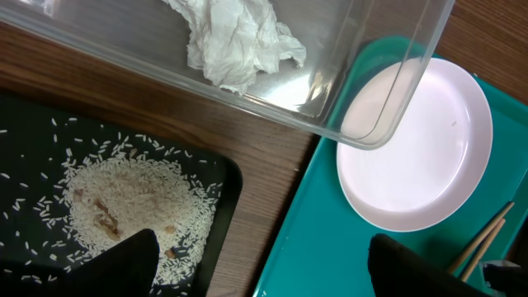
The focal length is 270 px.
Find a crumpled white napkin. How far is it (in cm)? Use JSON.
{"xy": [240, 41], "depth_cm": 21.0}
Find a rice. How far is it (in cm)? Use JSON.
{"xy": [141, 202], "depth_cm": 25.2}
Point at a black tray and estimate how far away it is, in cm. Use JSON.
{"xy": [16, 166], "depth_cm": 22.7}
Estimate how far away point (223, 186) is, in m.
0.27
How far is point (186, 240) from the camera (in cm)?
27.0
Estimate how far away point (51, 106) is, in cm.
22.8
